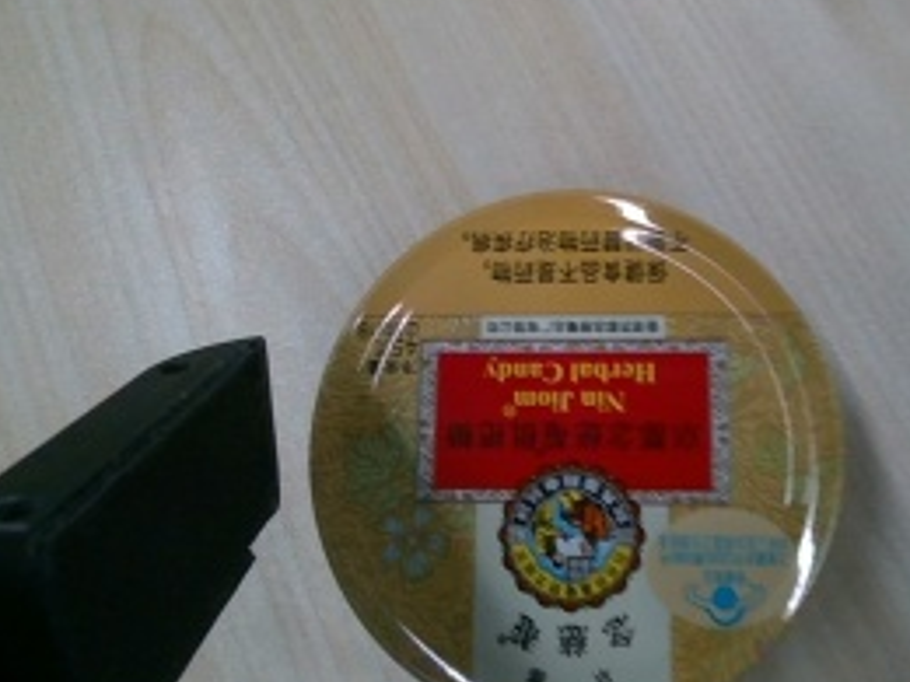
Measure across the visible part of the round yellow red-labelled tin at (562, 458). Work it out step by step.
Physical size: about 6.9 cm
Edges: (313, 458), (841, 458)
Apparent size = 841 - 313 = 528 px
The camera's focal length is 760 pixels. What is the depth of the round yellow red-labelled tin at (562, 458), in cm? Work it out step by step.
Distance = focal length * physical size / apparent size = 760 * 6.9 / 528 = 9.9 cm
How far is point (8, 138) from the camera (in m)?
0.137
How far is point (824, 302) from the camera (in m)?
0.125
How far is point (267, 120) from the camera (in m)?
0.135
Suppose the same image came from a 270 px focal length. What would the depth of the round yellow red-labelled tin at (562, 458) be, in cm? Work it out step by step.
Distance = focal length * physical size / apparent size = 270 * 6.9 / 528 = 3.5 cm
